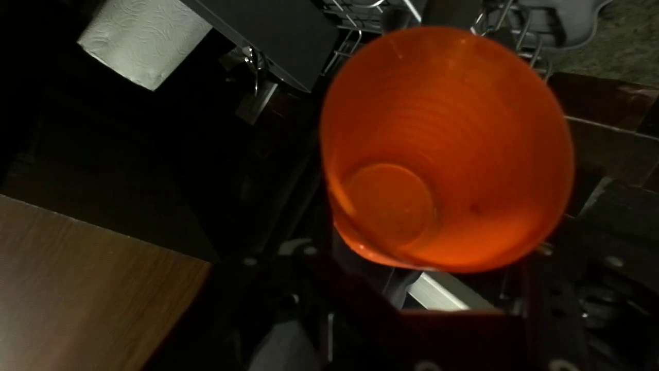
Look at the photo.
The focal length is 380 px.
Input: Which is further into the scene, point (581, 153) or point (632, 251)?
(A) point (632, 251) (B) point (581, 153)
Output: (B)
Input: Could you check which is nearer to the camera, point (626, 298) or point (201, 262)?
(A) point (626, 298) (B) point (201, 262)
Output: (A)
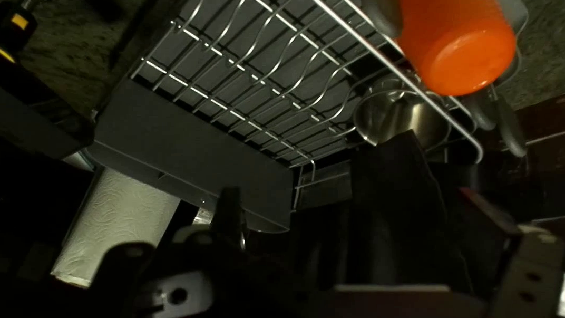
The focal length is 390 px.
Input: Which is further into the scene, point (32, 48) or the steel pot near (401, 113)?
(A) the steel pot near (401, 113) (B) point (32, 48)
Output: (B)
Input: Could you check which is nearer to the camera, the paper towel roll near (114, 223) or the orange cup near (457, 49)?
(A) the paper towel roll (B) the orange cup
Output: (B)
